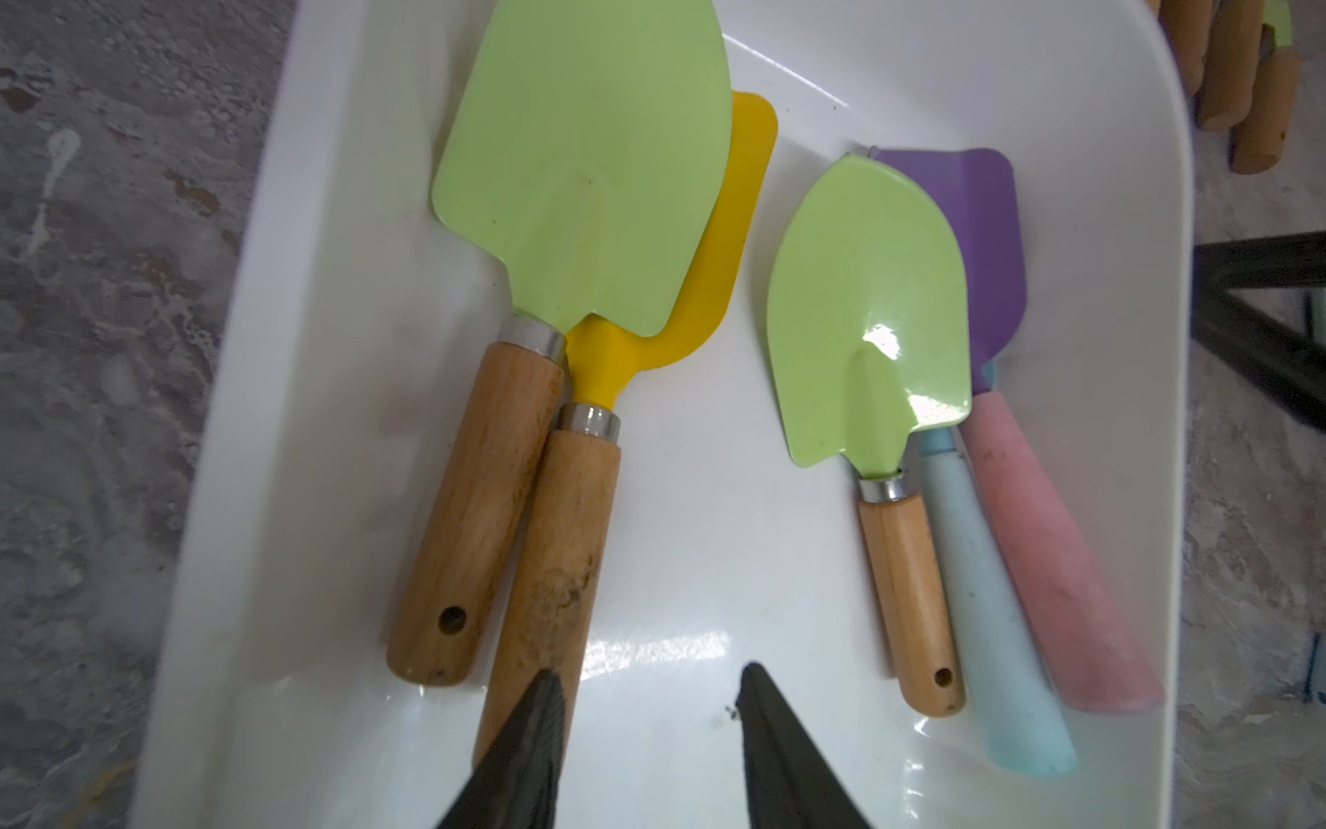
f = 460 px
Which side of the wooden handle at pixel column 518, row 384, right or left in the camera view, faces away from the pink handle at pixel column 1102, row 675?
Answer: left
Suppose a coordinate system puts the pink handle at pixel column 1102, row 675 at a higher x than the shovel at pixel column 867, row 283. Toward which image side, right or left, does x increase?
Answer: right
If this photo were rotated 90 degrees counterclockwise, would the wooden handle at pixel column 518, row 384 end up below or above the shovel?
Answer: below
